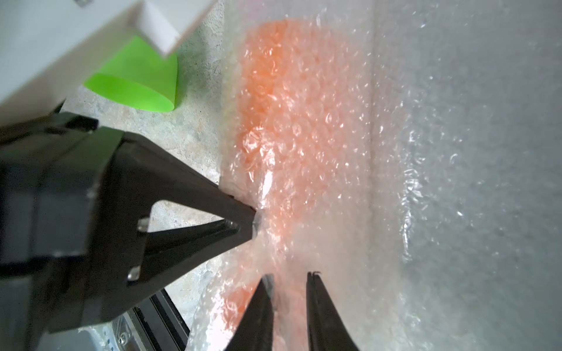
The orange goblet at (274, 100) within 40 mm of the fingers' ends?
no
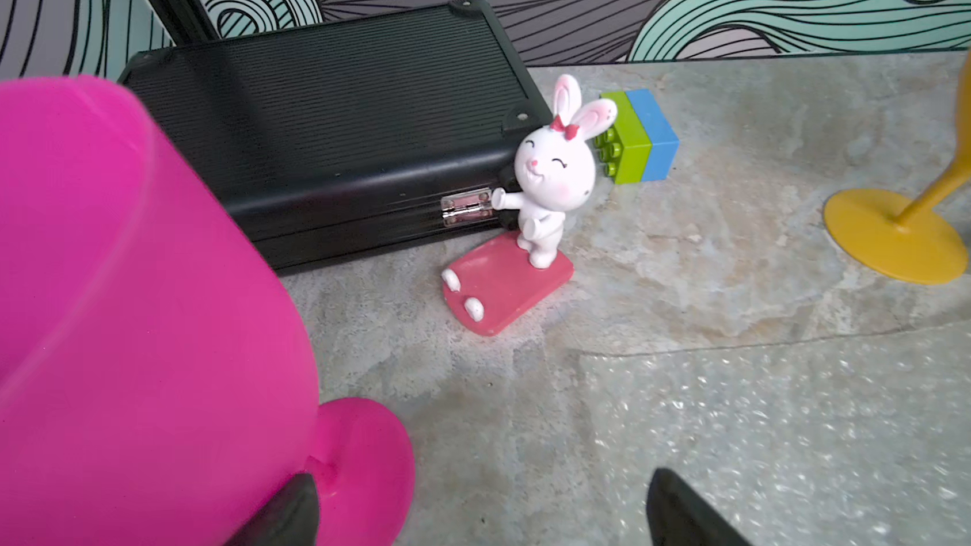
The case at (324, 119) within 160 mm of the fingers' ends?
no
